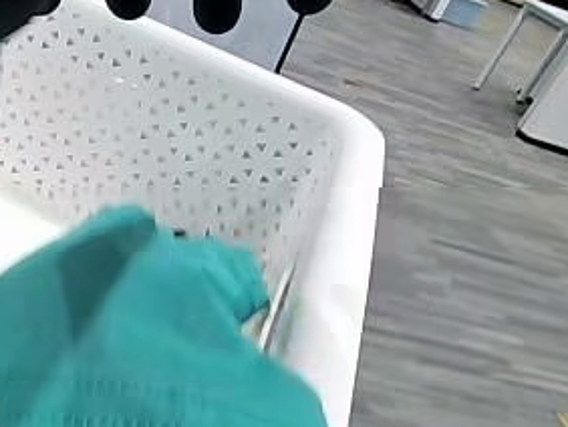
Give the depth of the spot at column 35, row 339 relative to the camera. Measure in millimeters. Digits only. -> 137
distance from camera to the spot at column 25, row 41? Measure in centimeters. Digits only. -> 34.9
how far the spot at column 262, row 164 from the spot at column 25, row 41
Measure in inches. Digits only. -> 6.2
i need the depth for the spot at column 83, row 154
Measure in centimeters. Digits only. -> 36.6
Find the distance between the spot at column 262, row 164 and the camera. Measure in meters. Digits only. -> 0.348
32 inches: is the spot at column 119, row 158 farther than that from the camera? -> No.
